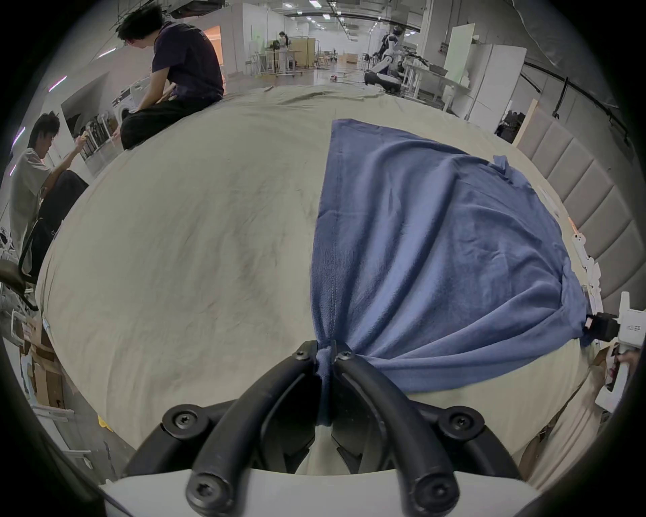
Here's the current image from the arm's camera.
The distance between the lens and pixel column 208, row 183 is 22.7 centimeters.
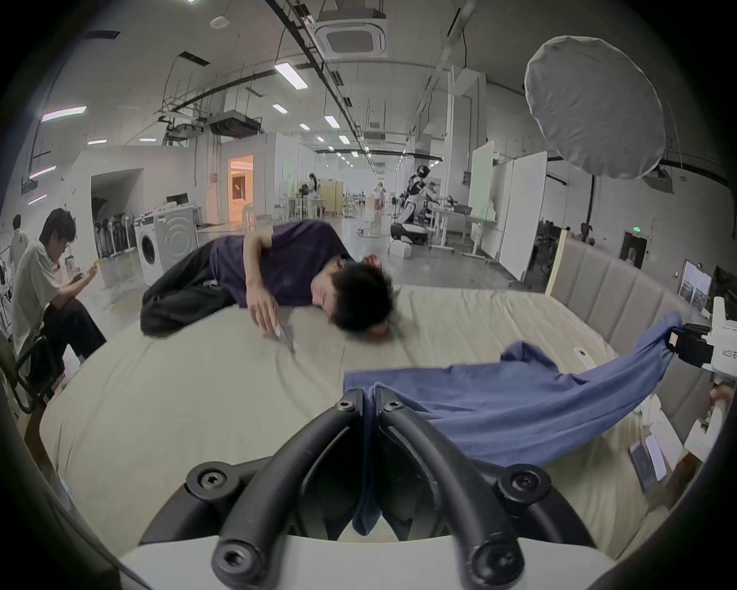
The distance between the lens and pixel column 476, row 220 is 354.9 centimeters.
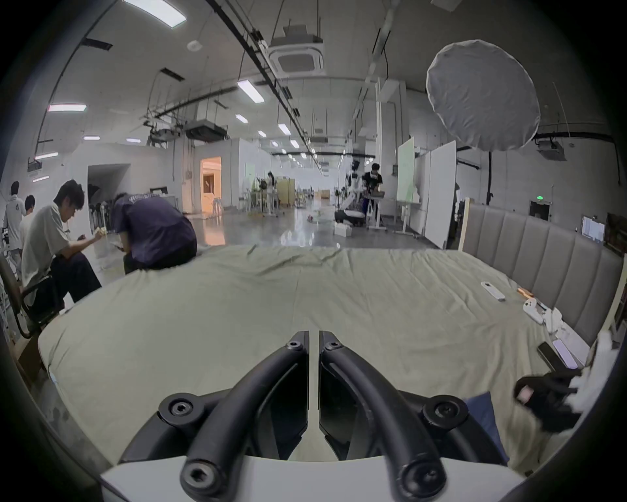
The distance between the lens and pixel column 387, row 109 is 460.5 centimeters.
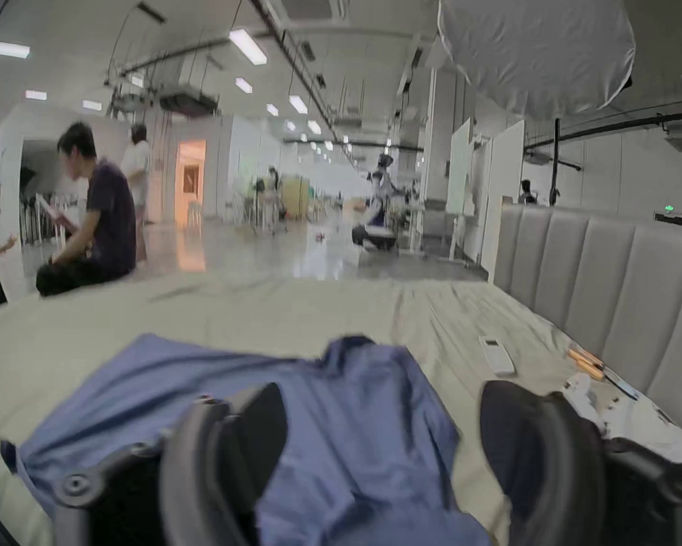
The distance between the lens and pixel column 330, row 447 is 31.5 centimeters.
